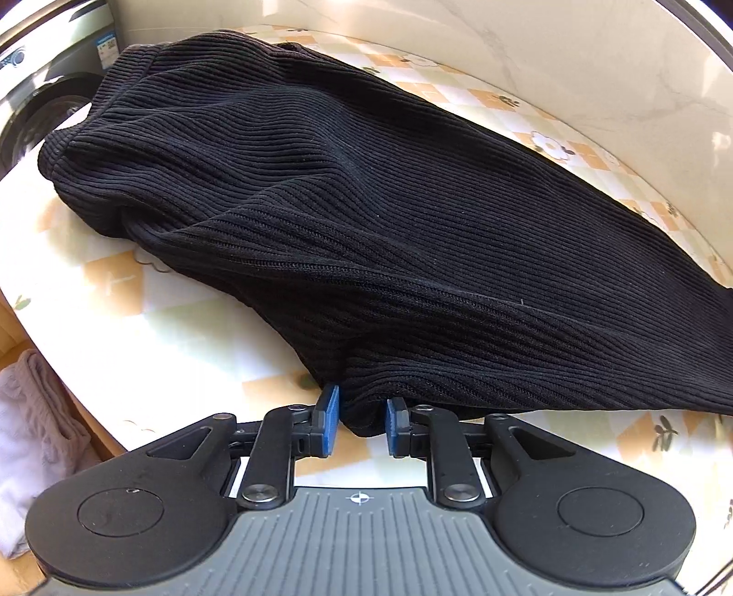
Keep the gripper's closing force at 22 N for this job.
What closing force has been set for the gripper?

The closing force is set at 22 N.

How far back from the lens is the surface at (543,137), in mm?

Roughly 296 mm.

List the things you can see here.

There is a black ribbed fabric item, a table with a flowery checked cover, a gripper with blue fingertips, a pale wall, part of a front-loading machine and some light-coloured cloth at the lower left.

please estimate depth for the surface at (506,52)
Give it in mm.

Roughly 344 mm.

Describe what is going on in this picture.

A two-fingered gripper reaches over a table with a checked, flowery cover, and its blue-tipped fingers are at the edge of a black ribbed piece of fabric. The fabric is spread loosely across the table, with some folds in it. A pale wall runs behind the table, and part of a front-loading machine shows at the upper left.

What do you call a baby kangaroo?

A joey

